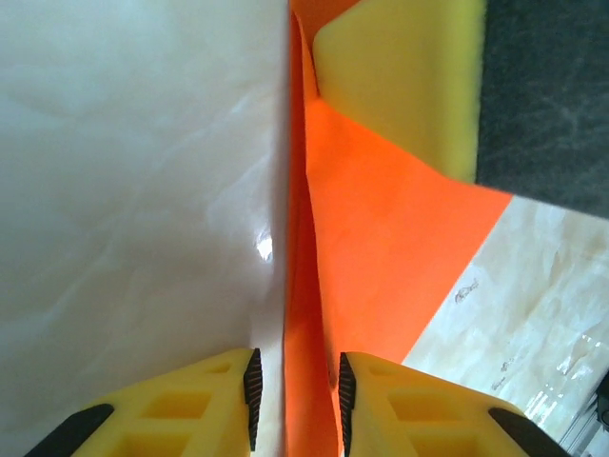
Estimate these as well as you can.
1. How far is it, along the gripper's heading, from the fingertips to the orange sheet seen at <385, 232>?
That'd be 31 millimeters.
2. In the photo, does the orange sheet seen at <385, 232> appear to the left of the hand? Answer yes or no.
no
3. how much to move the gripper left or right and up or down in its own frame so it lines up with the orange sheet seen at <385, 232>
Go 25 millimeters right and 22 millimeters up.
